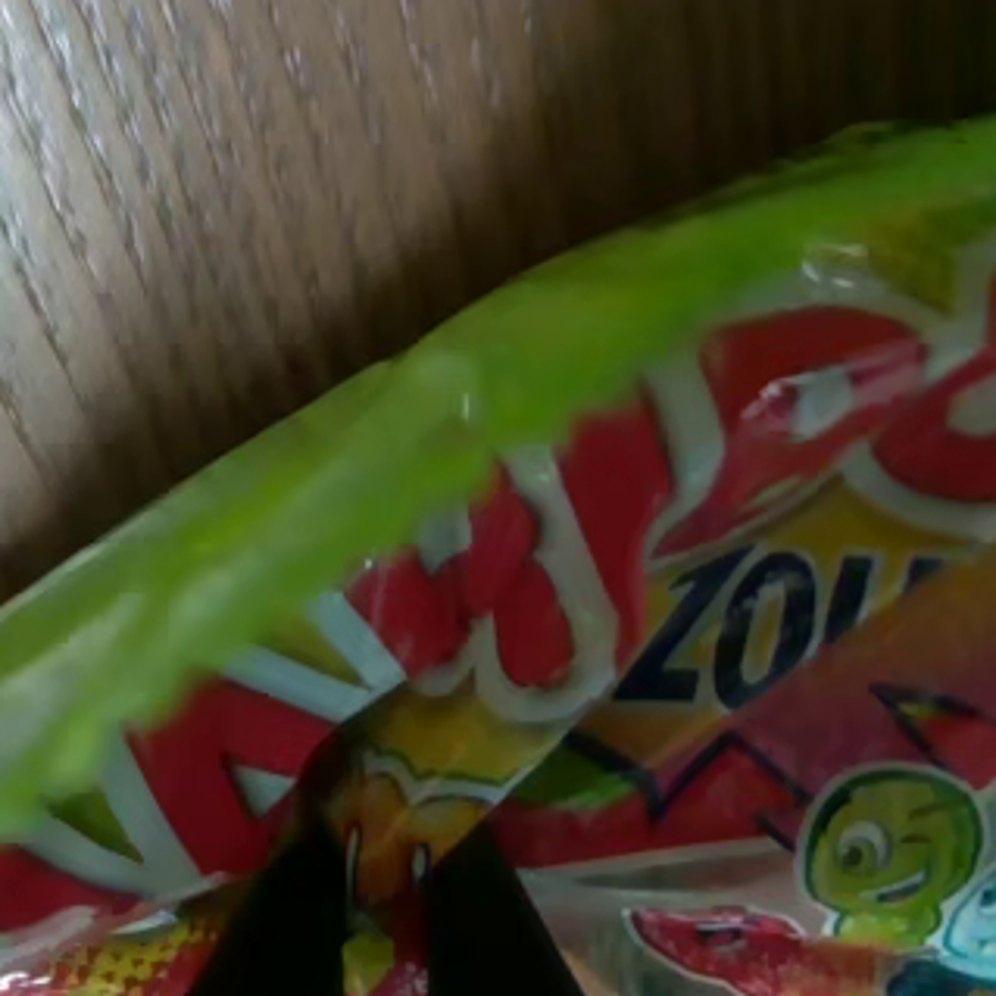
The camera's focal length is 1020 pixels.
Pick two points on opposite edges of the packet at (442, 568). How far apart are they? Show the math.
Real size ≈ 3.3 cm
Opposite edges: (356, 379), (533, 765)
Size in pixels = √((533 − 356)² + (765 − 379)²) = 425 px
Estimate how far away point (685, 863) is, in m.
0.094
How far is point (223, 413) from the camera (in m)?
0.079
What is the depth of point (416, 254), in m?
0.075
